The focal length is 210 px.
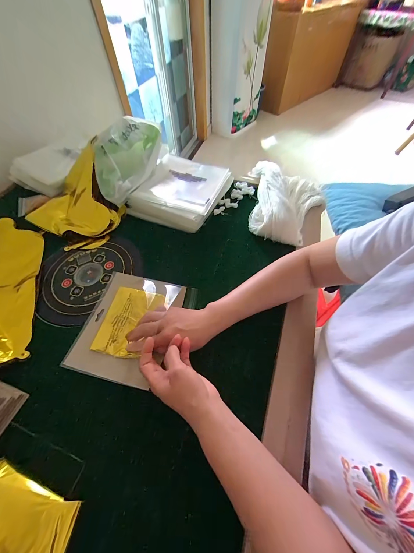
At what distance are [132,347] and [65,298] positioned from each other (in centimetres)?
19.9

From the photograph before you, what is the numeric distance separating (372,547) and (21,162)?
100.5 centimetres

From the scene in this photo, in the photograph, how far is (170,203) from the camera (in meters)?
0.527

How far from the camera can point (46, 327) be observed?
39.9 centimetres

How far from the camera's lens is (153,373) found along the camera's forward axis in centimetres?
28.6

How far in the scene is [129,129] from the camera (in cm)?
57.5

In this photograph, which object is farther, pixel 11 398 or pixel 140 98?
pixel 140 98

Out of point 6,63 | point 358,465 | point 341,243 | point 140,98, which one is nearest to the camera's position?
point 358,465

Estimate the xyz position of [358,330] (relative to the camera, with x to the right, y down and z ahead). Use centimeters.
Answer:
(19.0, 6.8, 26.0)

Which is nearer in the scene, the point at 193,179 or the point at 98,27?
the point at 193,179

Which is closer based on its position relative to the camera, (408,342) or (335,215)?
(408,342)

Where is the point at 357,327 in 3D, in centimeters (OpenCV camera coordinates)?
(19.2, 6.5, 26.6)

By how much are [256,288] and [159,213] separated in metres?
0.327

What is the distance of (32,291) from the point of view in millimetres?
435

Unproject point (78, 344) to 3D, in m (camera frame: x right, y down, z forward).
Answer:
(-0.234, 0.123, 0.378)

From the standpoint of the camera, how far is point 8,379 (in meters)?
0.339

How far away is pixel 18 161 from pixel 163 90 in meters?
1.854

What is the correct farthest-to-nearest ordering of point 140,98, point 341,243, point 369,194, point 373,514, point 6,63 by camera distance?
point 140,98
point 6,63
point 369,194
point 341,243
point 373,514

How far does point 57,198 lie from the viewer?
57.6cm

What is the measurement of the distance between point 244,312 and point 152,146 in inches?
22.66

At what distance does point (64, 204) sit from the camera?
57.5 centimetres

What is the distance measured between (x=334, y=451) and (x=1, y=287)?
638 mm

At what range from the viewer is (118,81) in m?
1.129
